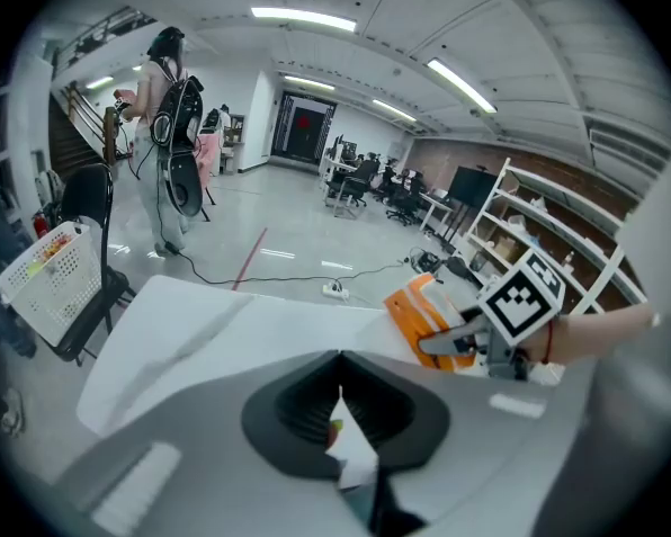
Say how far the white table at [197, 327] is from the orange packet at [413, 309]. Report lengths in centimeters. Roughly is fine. Around 50 cm.
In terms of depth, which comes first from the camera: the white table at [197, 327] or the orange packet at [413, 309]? The orange packet, it seems.
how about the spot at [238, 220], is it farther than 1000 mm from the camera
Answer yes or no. Yes
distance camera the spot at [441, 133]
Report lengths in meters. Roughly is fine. About 3.64 m.
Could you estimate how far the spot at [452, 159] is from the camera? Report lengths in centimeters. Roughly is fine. Around 343 cm.
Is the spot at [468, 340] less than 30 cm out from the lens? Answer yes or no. Yes
